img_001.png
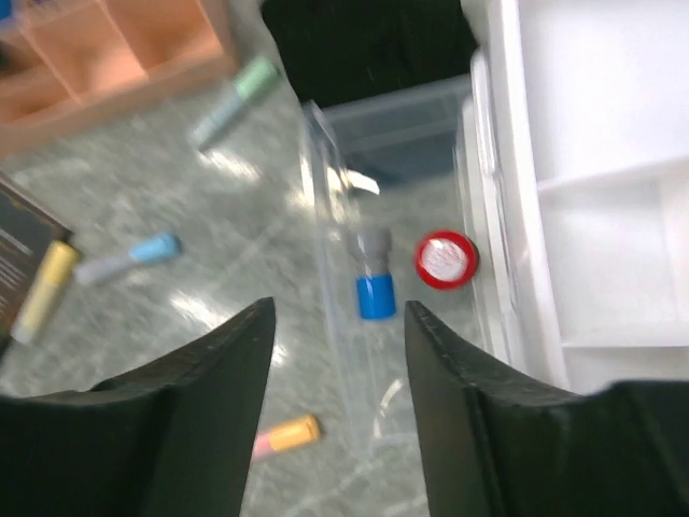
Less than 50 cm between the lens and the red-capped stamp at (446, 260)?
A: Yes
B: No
A

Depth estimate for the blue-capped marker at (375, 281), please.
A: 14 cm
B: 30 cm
B

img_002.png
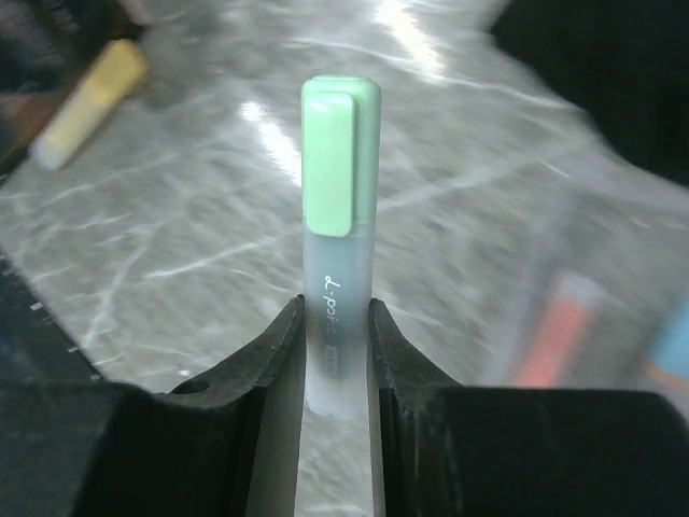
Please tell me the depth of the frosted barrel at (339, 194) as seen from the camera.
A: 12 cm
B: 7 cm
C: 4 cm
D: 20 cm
A

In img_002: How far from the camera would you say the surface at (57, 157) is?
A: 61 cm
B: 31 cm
B

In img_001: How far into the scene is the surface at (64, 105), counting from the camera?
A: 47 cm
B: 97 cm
A

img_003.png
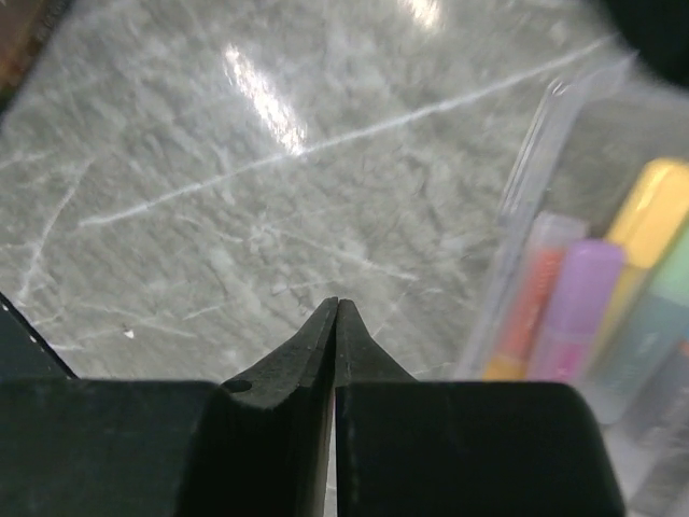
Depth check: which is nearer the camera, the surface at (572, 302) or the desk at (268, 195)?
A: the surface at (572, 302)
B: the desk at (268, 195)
A

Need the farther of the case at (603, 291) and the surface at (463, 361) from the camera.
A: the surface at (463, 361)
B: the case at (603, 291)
A

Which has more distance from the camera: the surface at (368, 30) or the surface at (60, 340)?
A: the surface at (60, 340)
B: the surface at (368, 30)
A

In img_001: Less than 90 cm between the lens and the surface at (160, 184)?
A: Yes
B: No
A

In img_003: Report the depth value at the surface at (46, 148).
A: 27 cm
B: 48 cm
A

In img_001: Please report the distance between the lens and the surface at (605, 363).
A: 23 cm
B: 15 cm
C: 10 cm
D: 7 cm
B

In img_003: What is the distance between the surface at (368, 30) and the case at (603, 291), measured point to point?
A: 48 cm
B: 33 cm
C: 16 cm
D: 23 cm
C

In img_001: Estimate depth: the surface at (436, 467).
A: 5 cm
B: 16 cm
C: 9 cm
C

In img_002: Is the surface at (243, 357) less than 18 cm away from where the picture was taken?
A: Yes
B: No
A

